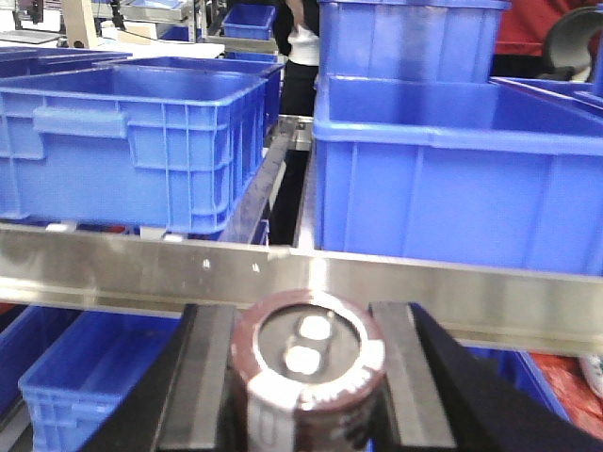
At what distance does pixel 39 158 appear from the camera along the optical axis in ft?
1.785

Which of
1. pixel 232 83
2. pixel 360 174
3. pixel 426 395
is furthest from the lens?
pixel 232 83

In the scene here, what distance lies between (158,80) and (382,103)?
0.421 m

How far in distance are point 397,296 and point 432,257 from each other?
0.067 m

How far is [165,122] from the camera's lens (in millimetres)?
505

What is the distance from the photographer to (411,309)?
0.351 ft

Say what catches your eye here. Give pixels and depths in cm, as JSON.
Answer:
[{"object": "shiny stainless steel shelf", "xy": [114, 268], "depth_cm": 52.1}, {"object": "dark maroon cylindrical capacitor", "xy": [306, 353], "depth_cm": 8.8}, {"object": "blue bin", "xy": [452, 198], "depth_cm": 48.3}]

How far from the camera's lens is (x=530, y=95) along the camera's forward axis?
0.738 meters

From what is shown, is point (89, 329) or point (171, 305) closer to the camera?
point (171, 305)

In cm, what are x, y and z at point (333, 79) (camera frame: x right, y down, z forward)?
(5.5, -24.0, 86.1)

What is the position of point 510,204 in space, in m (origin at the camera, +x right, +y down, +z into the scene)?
(0.213, -0.005, 0.483)

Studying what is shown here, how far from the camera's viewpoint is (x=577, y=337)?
503mm

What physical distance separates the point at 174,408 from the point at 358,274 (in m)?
0.421

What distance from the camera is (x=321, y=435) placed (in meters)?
0.080

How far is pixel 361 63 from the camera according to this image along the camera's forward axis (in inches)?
34.41

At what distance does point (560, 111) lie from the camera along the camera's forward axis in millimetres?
644

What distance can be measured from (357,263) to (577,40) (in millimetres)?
1174

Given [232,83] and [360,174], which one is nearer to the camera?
[360,174]
